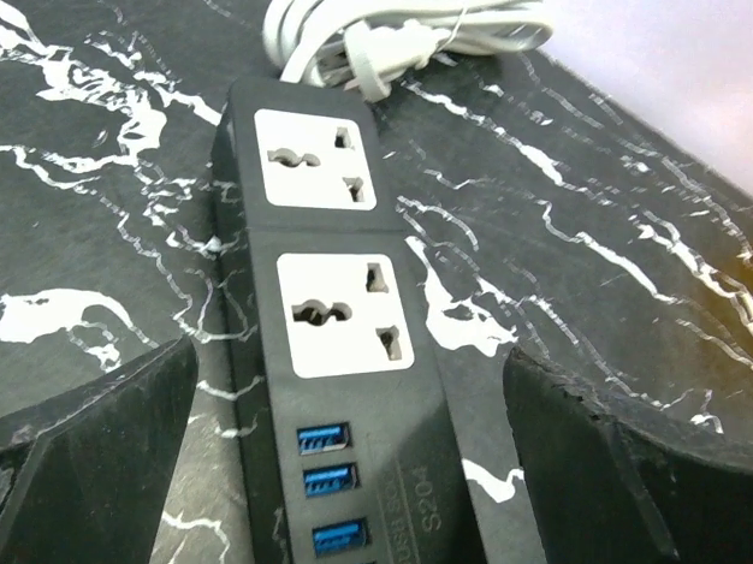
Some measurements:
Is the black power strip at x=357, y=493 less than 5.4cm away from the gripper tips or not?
yes
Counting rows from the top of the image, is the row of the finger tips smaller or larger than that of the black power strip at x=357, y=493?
smaller
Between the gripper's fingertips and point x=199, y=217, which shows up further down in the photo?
the gripper's fingertips
